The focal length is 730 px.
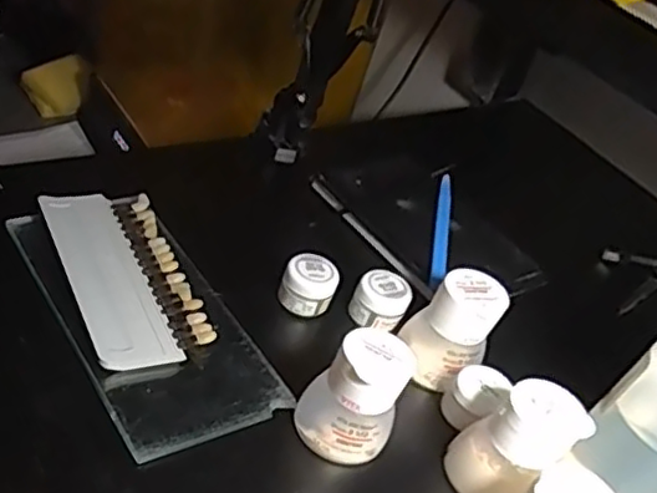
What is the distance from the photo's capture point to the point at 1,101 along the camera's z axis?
1121 millimetres

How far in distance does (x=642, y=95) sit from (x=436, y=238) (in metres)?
0.327

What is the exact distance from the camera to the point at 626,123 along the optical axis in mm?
764

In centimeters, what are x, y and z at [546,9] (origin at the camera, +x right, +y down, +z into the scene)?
(18.7, -21.1, 77.0)

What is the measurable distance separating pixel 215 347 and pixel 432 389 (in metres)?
0.135

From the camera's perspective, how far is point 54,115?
918 millimetres

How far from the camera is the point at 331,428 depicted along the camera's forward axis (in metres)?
0.383

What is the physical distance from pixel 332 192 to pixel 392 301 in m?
0.134

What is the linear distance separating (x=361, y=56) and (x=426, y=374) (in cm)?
45.7

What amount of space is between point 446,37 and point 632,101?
0.185 meters

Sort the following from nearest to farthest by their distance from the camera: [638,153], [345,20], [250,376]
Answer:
[250,376], [345,20], [638,153]

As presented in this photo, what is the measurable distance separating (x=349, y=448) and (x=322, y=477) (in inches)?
0.89

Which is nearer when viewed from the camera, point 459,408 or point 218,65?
point 459,408

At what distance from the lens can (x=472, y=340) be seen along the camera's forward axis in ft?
1.457

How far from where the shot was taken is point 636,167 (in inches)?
29.70

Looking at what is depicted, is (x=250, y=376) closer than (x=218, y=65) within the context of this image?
Yes

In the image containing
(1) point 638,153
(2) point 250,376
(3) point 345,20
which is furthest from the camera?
(1) point 638,153

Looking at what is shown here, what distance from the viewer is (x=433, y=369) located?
0.456m

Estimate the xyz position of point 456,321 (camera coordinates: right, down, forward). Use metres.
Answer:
(0.068, 0.045, 0.439)

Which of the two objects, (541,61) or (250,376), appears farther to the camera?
(541,61)

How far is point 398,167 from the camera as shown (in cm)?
60.8

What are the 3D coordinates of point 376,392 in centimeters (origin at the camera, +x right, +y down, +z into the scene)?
(2.2, 7.5, 37.7)

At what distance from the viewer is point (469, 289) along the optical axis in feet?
1.453
